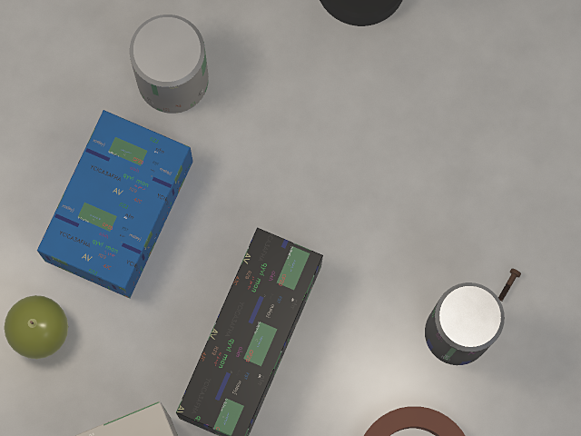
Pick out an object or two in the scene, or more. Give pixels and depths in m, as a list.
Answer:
- bolt (509, 282): 1.790 m

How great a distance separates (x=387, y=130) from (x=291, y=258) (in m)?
0.19

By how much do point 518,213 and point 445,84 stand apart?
15.5 cm

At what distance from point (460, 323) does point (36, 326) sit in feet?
1.35

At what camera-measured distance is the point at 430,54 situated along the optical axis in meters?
1.84

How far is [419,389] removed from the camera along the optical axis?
1777 mm

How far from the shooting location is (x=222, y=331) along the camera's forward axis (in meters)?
1.71

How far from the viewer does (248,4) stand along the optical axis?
1853 mm

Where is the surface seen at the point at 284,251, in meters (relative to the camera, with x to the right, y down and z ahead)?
(-0.006, 0.032, 1.730)

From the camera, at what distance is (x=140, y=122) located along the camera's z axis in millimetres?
1827

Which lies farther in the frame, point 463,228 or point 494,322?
point 463,228

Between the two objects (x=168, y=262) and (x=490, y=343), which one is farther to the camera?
(x=168, y=262)

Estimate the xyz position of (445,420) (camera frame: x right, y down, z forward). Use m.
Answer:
(0.153, 0.200, 1.747)

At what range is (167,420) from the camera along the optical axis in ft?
5.21

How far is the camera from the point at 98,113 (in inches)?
71.99

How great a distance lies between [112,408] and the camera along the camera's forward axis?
1.77m

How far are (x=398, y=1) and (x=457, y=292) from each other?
33.4 centimetres
